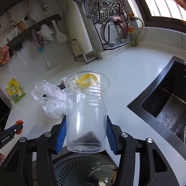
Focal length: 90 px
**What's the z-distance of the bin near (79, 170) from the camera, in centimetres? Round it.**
25 cm

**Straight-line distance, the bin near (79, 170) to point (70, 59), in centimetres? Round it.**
71 cm

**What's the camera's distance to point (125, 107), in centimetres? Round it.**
19 cm

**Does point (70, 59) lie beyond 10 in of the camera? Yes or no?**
yes

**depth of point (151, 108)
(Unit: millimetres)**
164 mm

